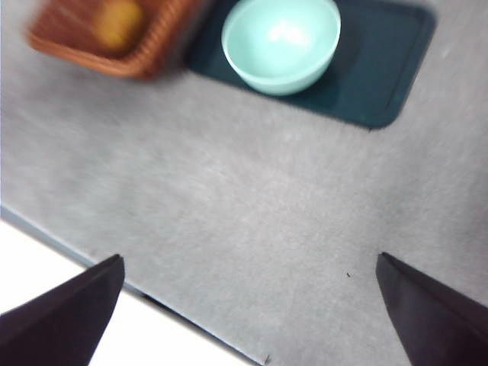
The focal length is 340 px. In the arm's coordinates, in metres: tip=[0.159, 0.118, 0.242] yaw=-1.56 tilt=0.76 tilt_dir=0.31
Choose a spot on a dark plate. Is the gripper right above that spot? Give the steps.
Dark plate: at (381, 69)
Where the gripper would land: (311, 291)
Offset right in the image ≈ 0.086 m
Offset up in the image ≈ 0.230 m
Image right, in the arm's axes = (cos(yaw), sin(yaw)) = (cos(-1.56), sin(-1.56)) = (0.011, -1.000)
Image up, in the arm's axes = (-sin(yaw), cos(yaw)) = (1.000, 0.011)
Move = offset right · image right + offset up · image up = 0.086 · (0.011, -1.000) + 0.230 · (1.000, 0.011) = (0.231, -0.083) m
Target = tip + move = (0.159, 0.118) + (0.231, -0.083) = (0.390, 0.035) m
Distance to move = √(0.231² + (-0.083)²) = 0.245 m
Lined up (within 0.02 m)? 0.245 ≥ 0.02, so no
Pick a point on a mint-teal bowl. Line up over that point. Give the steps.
Mint-teal bowl: at (281, 42)
Where the gripper would land: (311, 291)
Offset right in the image ≈ -0.019 m
Offset up in the image ≈ 0.275 m
Image right, in the arm's axes = (cos(yaw), sin(yaw)) = (cos(-1.56), sin(-1.56)) = (0.011, -1.000)
Image up, in the arm's axes = (-sin(yaw), cos(yaw)) = (1.000, 0.011)
Move = offset right · image right + offset up · image up = -0.019 · (0.011, -1.000) + 0.275 · (1.000, 0.011) = (0.275, 0.022) m
Target = tip + move = (0.159, 0.118) + (0.275, 0.022) = (0.434, 0.140) m
Distance to move = √(0.275² + 0.022²) = 0.276 m
Already lined up (within 0.02 m)? 0.276 ≥ 0.02, so no
